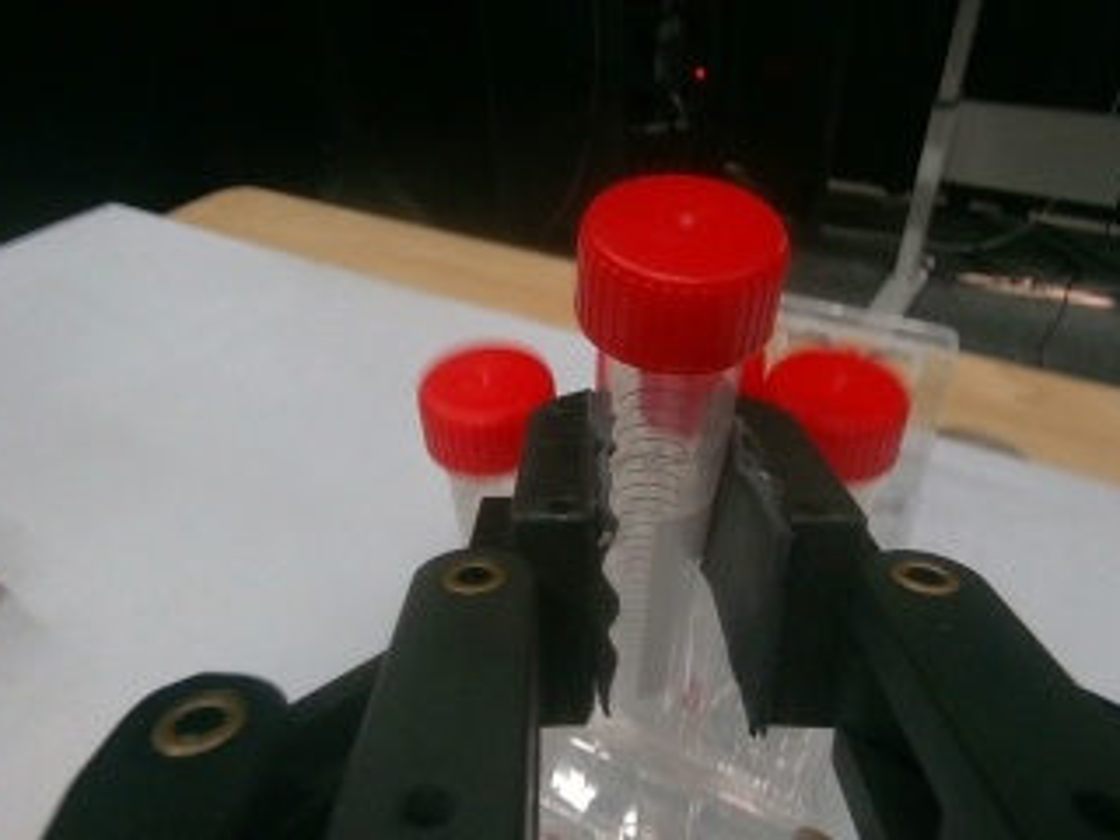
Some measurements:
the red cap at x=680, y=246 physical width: 16 millimeters.
